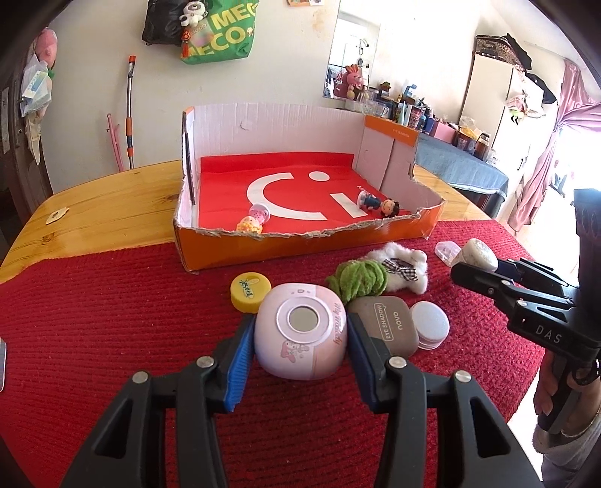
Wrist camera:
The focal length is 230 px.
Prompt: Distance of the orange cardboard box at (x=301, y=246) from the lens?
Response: 185 millimeters

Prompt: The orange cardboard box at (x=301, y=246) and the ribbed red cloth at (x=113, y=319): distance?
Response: 164 millimeters

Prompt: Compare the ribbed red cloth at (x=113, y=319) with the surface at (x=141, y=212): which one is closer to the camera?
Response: the ribbed red cloth at (x=113, y=319)

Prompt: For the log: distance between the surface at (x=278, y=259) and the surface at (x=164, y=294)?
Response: 101 millimeters

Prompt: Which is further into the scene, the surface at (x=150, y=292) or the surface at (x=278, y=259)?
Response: the surface at (x=278, y=259)

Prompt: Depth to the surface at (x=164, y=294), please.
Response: 155 millimeters

